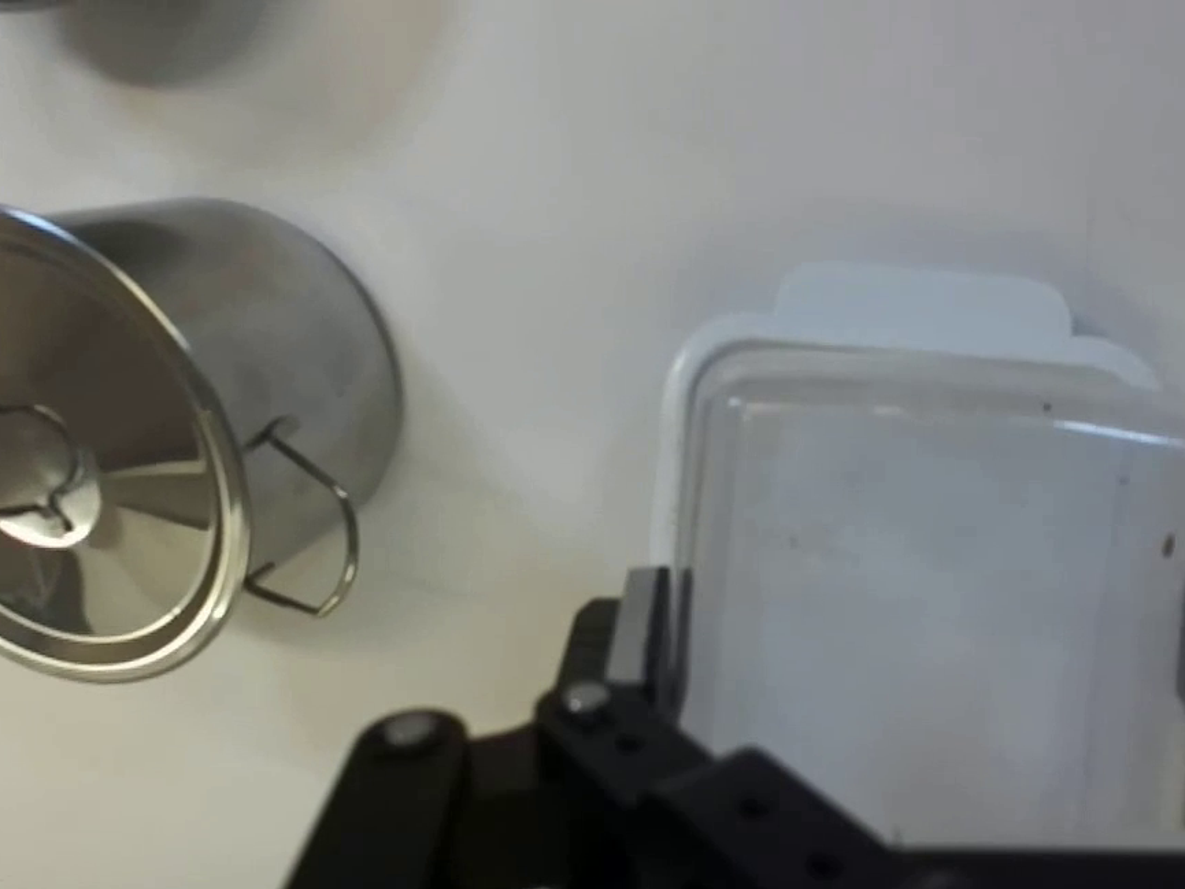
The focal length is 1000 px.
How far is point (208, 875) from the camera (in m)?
0.352
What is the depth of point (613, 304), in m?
0.242
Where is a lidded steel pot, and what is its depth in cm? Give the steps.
Position in the image: (104, 423)
Endpoints: (130, 207), (130, 681)
Size in pixels = 681 - 207 = 474 px
Actual size: about 10.1 cm
Distance = focal length * actual size / size in pixels = 1000 * 10.1 / 474 = 21.3 cm
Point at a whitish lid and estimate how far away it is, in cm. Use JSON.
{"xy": [919, 304], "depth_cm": 21.7}
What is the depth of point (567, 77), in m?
0.226
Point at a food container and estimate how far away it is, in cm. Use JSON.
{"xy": [943, 473], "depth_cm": 17.2}
